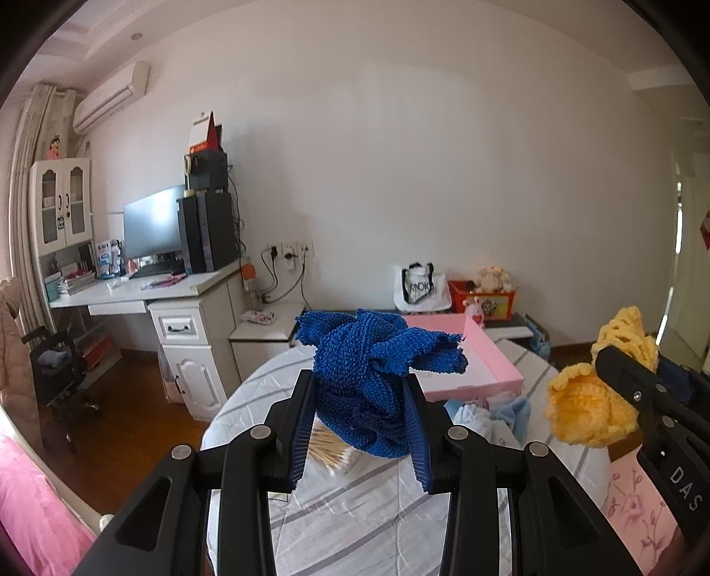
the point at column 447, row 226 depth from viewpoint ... 1.45 m
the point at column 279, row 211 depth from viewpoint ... 1.45 m
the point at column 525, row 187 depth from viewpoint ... 1.32 m
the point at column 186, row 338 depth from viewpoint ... 1.17 m
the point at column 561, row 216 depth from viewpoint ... 1.36 m
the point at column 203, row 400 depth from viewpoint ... 1.34 m
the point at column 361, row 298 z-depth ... 1.65 m
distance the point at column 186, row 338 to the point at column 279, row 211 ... 0.84 m
